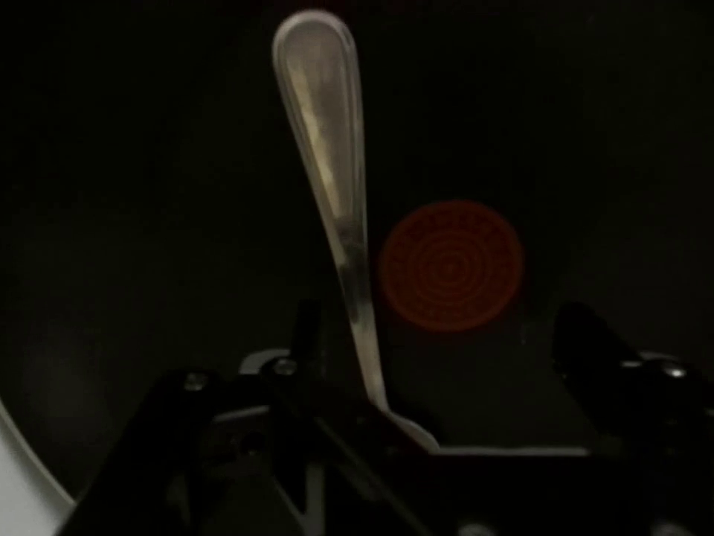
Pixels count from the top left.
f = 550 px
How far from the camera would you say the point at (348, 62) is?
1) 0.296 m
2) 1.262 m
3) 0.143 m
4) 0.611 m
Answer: 3) 0.143 m
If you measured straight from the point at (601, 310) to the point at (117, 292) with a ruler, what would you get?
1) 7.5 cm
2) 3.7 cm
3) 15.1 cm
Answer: 3) 15.1 cm
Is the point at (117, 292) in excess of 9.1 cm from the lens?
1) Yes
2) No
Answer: 1) Yes
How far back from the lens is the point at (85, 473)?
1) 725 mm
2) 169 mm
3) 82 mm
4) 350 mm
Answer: 2) 169 mm
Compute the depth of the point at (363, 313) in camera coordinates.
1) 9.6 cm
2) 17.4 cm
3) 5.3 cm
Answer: 2) 17.4 cm
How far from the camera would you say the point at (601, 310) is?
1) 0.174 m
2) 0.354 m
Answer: 1) 0.174 m
